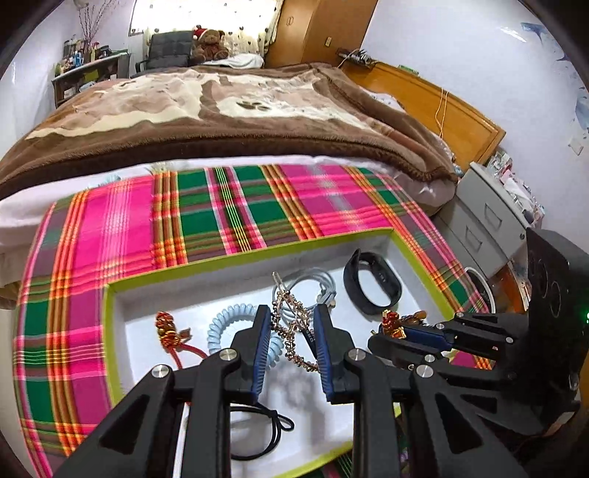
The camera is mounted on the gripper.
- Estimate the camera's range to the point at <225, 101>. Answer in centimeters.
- Depth: 66.5 centimeters.
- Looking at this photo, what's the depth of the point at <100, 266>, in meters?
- Its depth is about 0.155 meters.
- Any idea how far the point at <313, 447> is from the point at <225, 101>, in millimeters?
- My estimate is 917 millimeters.
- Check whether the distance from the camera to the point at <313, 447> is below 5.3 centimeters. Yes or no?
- no
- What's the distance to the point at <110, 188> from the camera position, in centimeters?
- It's roughly 20.7 centimeters from the lens.
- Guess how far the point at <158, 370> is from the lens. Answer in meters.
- Roughly 0.064 meters from the viewpoint.
